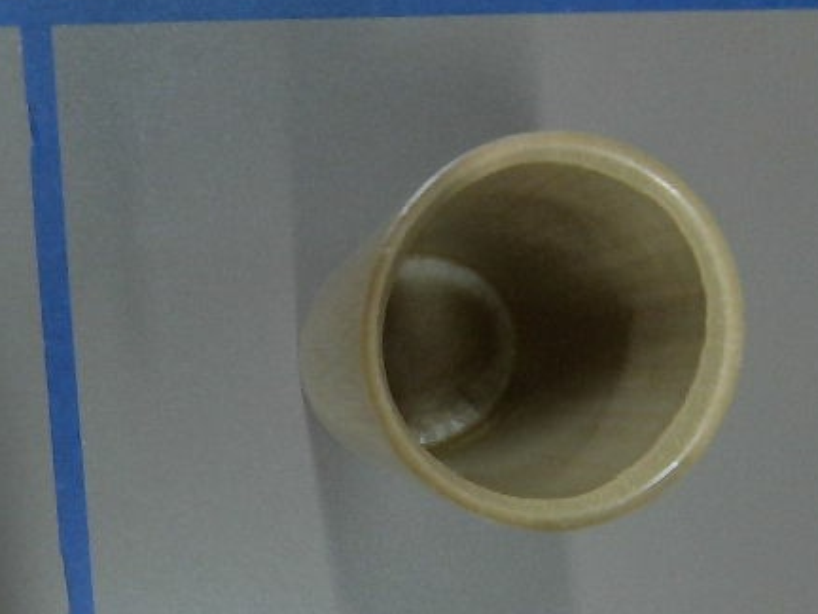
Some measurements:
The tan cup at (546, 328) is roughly 8 centimeters across.
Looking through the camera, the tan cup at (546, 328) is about 28 centimeters away.
